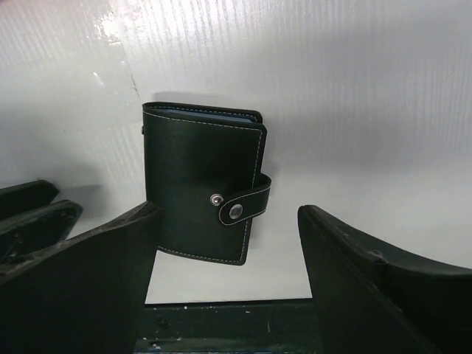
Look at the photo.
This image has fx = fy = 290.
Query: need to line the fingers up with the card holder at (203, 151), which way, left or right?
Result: left
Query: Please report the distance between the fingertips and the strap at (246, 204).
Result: 32 mm in a straight line.
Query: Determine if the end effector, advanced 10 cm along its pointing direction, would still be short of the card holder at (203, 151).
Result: no
